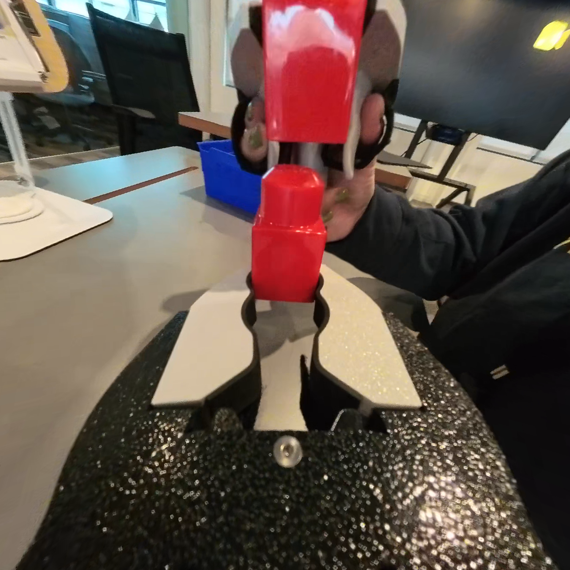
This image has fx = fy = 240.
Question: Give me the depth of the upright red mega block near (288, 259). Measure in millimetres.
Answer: 104

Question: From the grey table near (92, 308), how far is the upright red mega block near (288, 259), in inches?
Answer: 10.1

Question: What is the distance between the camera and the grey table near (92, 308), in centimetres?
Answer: 25.3

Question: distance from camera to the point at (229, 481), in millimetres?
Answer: 45

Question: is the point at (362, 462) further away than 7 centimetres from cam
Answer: no

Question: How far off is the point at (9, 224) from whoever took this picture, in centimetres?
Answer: 32.5

